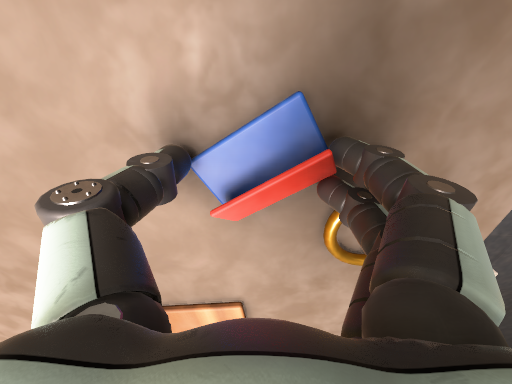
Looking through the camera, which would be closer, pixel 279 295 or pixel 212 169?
pixel 212 169

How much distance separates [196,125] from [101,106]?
0.064 meters

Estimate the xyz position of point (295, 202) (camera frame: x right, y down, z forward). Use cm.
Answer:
(3.4, 0.9, 18.3)

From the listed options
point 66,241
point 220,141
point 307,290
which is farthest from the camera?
point 307,290

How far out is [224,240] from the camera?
209 millimetres

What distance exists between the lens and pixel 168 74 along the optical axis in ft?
0.433

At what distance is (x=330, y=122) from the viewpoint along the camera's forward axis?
14.7 cm

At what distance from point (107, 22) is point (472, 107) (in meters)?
0.233

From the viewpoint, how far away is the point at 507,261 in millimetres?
1439

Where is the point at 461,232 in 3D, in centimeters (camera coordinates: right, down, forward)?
(5.9, 1.2, 6.0)

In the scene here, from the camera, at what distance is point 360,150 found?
0.125 metres

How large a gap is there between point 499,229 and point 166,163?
76.77 inches

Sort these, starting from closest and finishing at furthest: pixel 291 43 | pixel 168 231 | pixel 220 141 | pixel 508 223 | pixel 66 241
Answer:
pixel 66 241 → pixel 291 43 → pixel 220 141 → pixel 168 231 → pixel 508 223

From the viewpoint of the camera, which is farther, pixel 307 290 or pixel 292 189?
pixel 307 290

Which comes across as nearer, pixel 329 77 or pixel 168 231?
pixel 329 77

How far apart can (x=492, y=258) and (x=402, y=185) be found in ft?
6.848

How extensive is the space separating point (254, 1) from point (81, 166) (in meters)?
0.169

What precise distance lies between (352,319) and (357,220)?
6.2cm

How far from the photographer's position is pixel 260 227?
19.9 centimetres

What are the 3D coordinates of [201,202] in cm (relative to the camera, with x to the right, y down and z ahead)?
(-4.8, 0.9, 18.4)

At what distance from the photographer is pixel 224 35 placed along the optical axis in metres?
0.121

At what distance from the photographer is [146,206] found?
0.106m

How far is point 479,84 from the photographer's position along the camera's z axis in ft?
0.436
